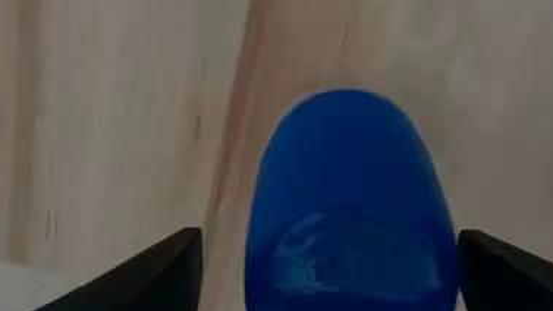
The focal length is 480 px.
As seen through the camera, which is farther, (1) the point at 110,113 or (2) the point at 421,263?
(1) the point at 110,113

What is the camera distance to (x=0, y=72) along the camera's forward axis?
0.172 meters

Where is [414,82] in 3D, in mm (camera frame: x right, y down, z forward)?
(48, -25, 163)

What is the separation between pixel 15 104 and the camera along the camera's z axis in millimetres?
174

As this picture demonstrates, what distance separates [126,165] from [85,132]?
0.018m

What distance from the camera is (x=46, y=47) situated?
0.169 meters

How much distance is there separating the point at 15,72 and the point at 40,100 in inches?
0.50

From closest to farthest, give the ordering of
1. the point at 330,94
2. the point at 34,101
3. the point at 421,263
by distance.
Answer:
the point at 421,263, the point at 330,94, the point at 34,101

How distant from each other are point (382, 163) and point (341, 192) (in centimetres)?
1.5

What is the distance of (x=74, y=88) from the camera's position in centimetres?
17.1

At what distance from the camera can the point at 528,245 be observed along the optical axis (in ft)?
0.558

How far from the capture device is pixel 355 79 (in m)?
0.164

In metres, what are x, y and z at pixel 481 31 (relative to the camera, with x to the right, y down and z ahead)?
(0.069, -0.042, 0.158)

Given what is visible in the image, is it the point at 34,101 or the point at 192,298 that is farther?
the point at 34,101

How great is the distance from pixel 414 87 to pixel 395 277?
96 mm

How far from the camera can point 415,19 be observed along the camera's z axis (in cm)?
15.9

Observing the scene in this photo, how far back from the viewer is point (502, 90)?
16.1cm

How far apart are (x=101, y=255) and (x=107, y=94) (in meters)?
0.061

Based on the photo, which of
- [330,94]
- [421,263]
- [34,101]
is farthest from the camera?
[34,101]

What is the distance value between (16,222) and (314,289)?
0.472ft

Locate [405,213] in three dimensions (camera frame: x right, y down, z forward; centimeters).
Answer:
(2.3, 1.0, 8.3)

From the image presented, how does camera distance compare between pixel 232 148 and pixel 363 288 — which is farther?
pixel 232 148

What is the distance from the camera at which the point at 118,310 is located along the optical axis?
67 millimetres
